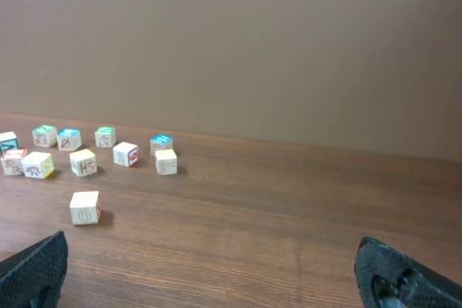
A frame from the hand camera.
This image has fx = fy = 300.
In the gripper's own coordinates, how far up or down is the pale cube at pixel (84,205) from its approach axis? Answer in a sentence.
The up/down move of the end effector in its own frame that lines it up with the pale cube at pixel (84,205) is 148 mm down.
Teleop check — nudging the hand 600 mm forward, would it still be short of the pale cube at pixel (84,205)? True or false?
False.
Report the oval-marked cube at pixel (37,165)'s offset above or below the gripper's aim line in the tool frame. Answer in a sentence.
The TCP, moving up or down in the tool frame to center on the oval-marked cube at pixel (37,165), needs to go 147 mm down.
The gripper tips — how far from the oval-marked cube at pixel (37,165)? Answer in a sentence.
The oval-marked cube at pixel (37,165) is 438 mm away.
